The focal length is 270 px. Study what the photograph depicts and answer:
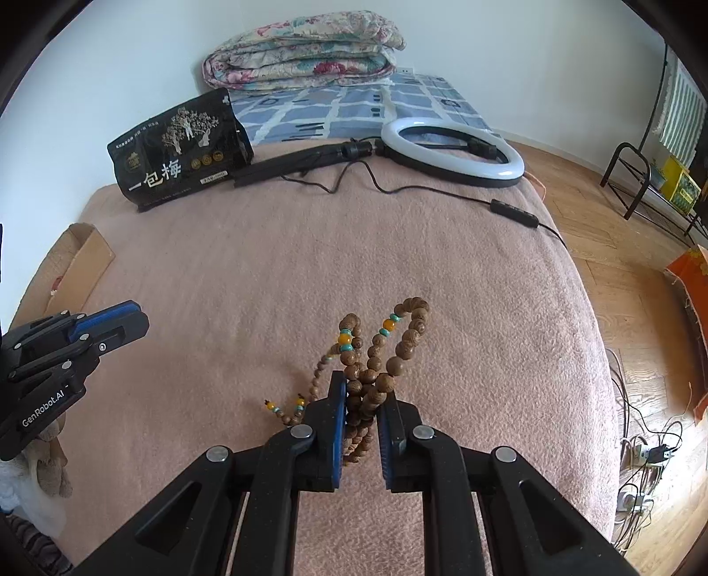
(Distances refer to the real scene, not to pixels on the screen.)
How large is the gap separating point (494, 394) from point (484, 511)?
148mm

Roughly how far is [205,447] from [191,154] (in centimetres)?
39.3

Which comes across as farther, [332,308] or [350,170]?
[350,170]

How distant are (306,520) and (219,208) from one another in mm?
369

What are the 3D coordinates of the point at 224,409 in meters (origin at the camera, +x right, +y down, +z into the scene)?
(-0.104, 0.079, 0.185)

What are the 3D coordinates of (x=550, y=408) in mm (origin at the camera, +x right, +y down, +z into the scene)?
(162, 84, 174)

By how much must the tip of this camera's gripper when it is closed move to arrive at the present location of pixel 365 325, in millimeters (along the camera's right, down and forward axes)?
(6, -22, 92)

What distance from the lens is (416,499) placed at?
0.491 ft

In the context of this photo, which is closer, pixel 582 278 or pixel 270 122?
pixel 270 122

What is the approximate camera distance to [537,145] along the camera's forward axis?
116.2cm

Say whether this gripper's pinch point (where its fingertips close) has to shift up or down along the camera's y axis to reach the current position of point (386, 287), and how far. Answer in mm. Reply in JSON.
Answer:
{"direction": "up", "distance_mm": 55}

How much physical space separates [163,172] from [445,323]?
1.501ft

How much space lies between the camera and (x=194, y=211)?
327mm

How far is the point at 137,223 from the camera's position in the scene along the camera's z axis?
0.332m

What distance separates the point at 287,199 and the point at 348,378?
0.916 ft

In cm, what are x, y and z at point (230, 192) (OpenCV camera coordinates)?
(-18.5, -16.8, 34.3)

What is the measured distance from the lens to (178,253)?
0.281m

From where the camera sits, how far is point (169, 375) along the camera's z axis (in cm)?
19.9

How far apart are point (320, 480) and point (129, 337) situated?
6.24 inches

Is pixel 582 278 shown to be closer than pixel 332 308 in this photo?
No

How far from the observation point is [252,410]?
0.607ft

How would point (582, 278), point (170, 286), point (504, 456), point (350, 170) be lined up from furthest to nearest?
1. point (582, 278)
2. point (350, 170)
3. point (170, 286)
4. point (504, 456)

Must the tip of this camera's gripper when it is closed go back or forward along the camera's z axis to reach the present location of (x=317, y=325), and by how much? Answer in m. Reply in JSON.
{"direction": "forward", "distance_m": 0.094}

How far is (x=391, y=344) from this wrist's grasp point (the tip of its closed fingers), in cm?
8.7

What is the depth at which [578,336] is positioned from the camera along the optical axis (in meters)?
0.207

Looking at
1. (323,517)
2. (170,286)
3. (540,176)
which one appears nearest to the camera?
(323,517)

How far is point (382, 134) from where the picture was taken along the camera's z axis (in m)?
0.384
